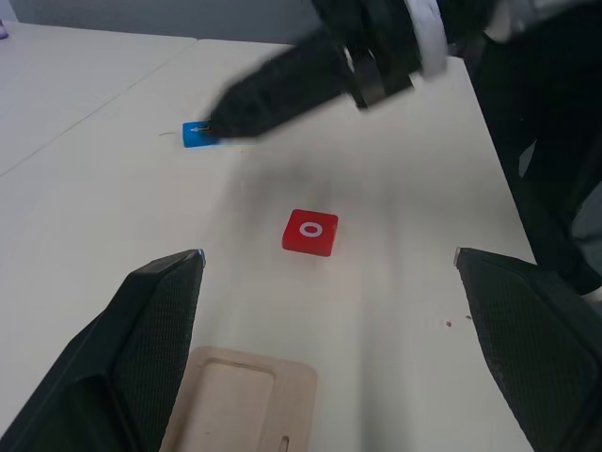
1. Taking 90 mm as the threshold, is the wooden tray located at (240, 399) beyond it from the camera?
yes
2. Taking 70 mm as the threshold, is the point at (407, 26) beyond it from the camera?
yes
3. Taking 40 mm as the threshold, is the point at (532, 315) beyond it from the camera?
yes
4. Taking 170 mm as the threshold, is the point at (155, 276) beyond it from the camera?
no
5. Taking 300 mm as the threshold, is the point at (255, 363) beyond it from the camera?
no
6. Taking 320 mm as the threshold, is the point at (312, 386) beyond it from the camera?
no
